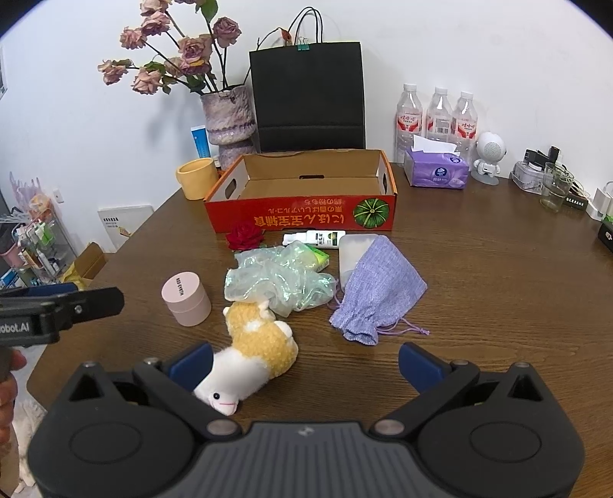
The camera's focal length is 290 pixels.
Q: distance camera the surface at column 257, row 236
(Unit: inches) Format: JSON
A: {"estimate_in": 18.2}
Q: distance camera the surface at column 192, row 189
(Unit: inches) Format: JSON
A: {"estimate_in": 24.5}
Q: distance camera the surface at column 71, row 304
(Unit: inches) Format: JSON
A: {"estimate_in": 4.9}
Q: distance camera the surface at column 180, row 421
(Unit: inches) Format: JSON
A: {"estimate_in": 2.1}
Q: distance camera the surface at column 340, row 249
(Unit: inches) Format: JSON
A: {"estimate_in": 15.6}
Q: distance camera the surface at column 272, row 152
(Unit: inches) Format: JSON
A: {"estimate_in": 24.3}
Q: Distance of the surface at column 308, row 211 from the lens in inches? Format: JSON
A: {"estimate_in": 18.2}
